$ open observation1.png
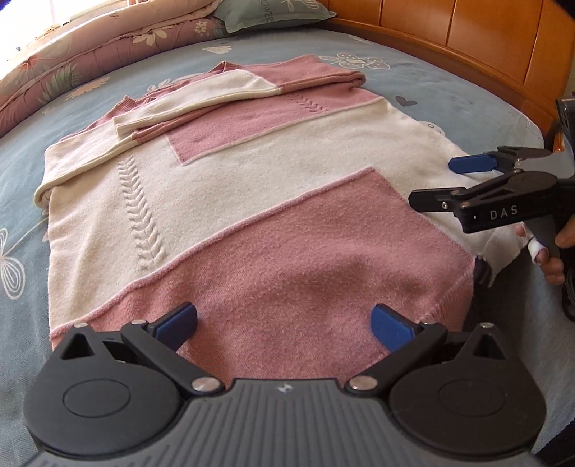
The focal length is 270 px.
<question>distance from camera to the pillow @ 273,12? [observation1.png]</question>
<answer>Approximately 0.663 m.</answer>
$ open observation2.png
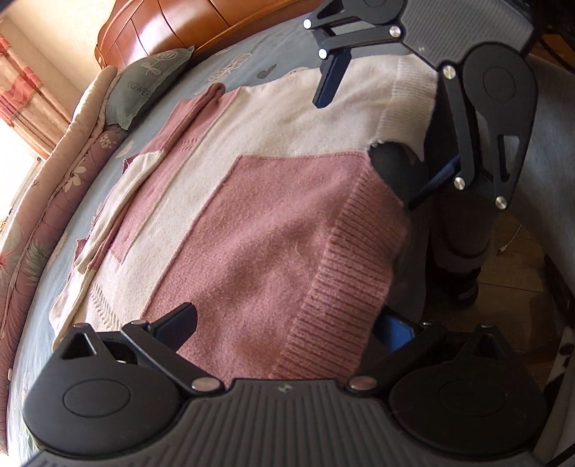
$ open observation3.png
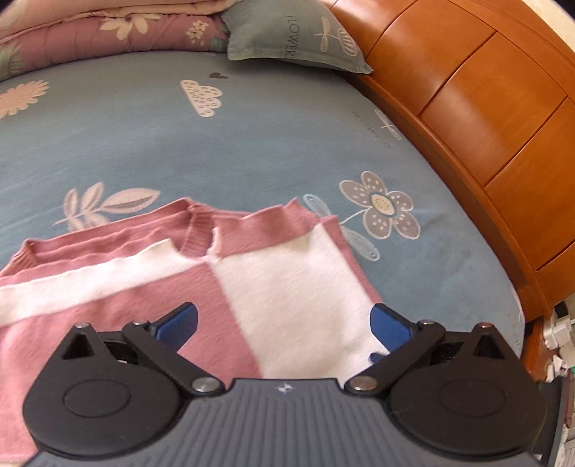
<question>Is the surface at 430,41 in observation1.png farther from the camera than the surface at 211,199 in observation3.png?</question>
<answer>Yes.</answer>
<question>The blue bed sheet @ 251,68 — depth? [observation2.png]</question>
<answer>Approximately 0.412 m.</answer>
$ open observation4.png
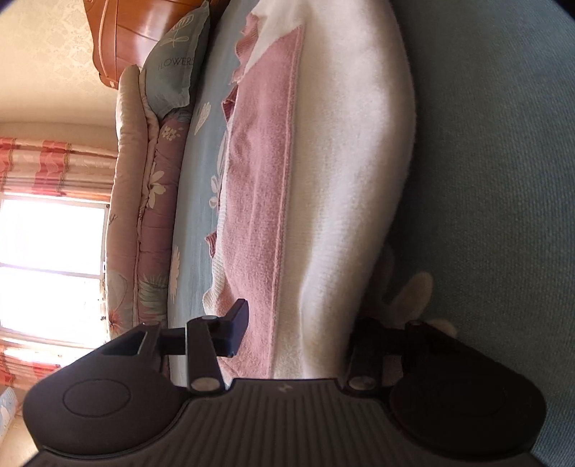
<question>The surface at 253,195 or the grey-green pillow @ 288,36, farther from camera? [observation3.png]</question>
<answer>The grey-green pillow @ 288,36.</answer>
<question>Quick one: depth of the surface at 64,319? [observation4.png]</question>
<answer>Approximately 1.798 m.</answer>
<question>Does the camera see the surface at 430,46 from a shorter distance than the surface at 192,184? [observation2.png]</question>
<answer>Yes.</answer>
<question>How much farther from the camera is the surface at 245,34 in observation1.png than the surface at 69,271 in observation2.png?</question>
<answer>0.328 m.</answer>
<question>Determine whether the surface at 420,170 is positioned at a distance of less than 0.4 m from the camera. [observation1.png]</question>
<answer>Yes.</answer>
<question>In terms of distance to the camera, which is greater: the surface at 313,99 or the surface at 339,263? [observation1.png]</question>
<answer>The surface at 313,99.</answer>
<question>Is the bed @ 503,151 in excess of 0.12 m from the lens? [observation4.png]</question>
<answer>No.</answer>
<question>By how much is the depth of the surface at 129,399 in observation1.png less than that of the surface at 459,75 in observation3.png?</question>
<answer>0.426 m.</answer>
